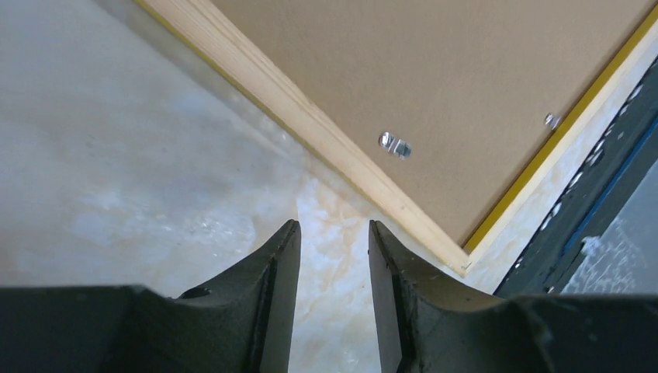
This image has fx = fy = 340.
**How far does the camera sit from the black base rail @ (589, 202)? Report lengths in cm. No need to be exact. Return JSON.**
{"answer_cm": 34}

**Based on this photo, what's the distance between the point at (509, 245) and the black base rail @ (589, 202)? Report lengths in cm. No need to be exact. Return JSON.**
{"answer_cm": 11}

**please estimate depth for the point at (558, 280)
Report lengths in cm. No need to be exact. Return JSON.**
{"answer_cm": 36}

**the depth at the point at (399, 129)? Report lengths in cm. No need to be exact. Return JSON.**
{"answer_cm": 18}

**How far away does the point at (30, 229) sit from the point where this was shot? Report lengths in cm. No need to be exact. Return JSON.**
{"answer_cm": 13}

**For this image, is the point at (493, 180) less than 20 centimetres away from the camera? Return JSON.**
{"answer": false}

